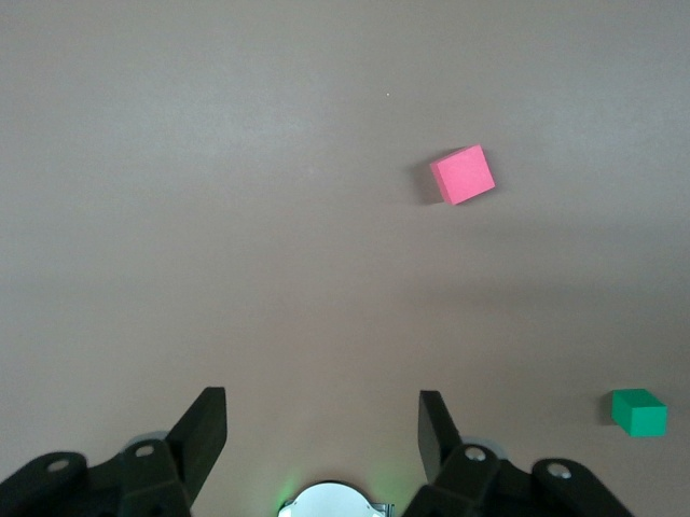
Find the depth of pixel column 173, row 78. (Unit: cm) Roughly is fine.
58 centimetres.
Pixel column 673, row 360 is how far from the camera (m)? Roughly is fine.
0.64 metres.
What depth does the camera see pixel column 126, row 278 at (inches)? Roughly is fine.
26 inches.
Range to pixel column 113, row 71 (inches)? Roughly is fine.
23 inches.
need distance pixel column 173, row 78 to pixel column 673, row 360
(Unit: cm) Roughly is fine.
85 centimetres.
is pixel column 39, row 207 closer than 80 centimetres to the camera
Yes.
